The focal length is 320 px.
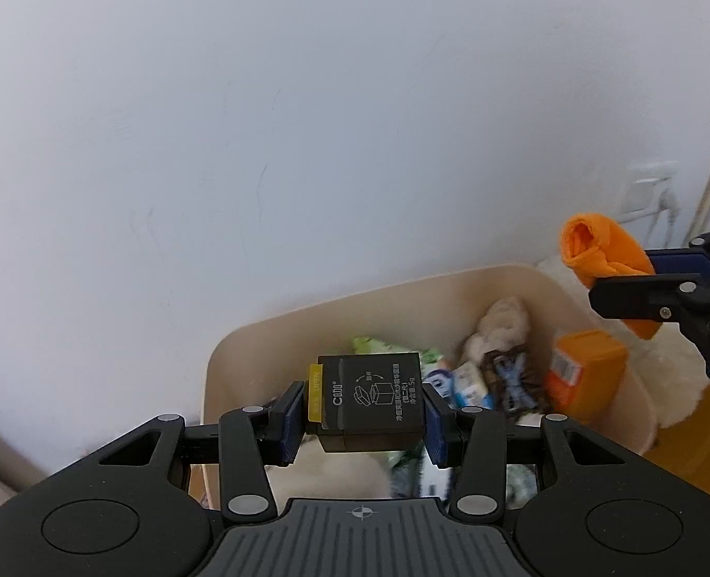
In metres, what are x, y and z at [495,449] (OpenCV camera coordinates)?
(0.039, 0.044, 0.074)

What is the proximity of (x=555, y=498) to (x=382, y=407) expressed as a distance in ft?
0.228

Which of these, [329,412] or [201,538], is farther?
[329,412]

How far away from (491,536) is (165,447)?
0.087m

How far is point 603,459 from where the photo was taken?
0.208 feet

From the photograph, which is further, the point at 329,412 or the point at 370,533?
the point at 329,412

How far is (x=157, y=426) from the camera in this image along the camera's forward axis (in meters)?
0.081

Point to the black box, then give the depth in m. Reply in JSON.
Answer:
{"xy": [371, 401], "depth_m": 0.112}

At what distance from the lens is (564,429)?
0.249 feet

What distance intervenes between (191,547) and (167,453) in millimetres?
33

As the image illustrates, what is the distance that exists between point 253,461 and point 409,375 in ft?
0.218

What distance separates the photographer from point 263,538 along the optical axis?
1.92 inches

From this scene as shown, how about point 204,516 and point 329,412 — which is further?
point 329,412

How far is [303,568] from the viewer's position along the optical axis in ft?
0.139

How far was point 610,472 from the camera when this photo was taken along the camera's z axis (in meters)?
0.054

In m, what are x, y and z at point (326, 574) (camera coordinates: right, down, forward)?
(-0.006, 0.052, 0.041)

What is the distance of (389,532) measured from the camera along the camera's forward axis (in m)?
0.052

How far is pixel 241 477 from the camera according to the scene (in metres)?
0.066
